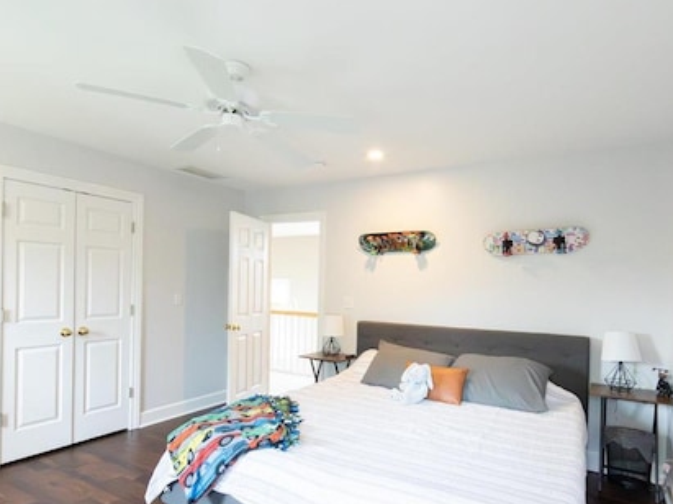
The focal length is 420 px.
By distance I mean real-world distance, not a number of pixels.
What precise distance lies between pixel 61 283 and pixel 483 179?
143 inches

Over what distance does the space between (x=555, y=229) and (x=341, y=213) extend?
211 centimetres

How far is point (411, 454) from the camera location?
1.96 m

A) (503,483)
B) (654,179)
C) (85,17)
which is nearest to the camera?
(503,483)

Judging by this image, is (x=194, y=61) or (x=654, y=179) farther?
(x=654, y=179)

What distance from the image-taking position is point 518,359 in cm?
302

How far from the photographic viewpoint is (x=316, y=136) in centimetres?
325

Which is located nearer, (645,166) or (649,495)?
(649,495)

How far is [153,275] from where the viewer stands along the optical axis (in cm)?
429

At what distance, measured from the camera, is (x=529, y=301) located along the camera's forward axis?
3.36 m

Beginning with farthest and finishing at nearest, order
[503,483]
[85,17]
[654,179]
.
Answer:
[654,179], [85,17], [503,483]

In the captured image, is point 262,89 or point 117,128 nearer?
point 262,89

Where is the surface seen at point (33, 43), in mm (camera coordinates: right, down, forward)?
(-1418, -977, 2272)

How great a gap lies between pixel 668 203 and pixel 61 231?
4713 millimetres

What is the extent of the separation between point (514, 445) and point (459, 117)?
6.66 ft

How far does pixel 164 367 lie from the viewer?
4.35 meters

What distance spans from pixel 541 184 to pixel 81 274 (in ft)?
12.9

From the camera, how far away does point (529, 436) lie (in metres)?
2.16

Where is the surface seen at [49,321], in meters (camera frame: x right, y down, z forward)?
(-2.26, 0.58, 3.59)

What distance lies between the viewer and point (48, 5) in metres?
1.98

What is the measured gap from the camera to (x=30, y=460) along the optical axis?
3383mm

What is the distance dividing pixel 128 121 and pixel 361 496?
2.89 m

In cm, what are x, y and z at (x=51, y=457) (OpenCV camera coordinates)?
(-222, 163, 344)
